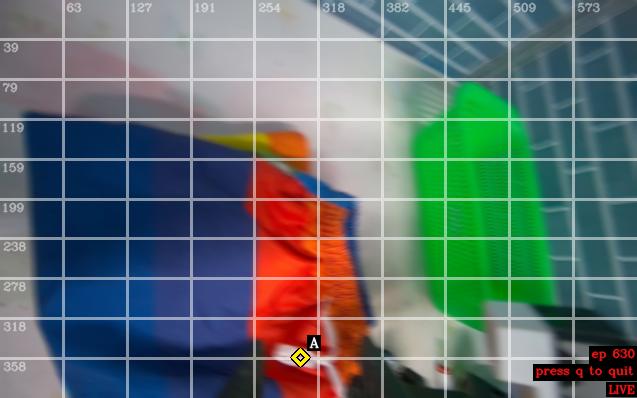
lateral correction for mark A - left 0.8 centimetres
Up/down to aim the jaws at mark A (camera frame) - down
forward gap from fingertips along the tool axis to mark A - 6.3 centimetres
